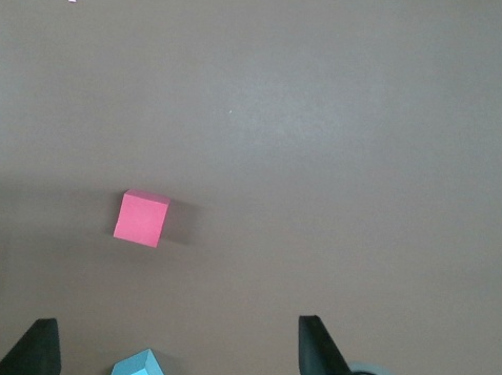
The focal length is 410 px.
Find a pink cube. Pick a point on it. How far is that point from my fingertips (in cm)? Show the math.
Where the fingertips would meet: at (179, 321), depth ~ 16.4 cm
Pink cube: at (142, 216), depth ~ 53.2 cm
Forward = object depth - fingertip depth = 53.2 - 16.4 = 36.8 cm
Right of the fingertips ~ -7.3 cm
Down from the fingertips ~ -0.4 cm
Straight-line distance = sqrt(forward**2 + right**2 + down**2) = sqrt(36.8**2 + (-7.3)**2 + (-0.4)**2) = 37.5 cm
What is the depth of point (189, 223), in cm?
59.3
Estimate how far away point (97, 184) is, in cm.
58.8
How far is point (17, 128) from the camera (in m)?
0.58
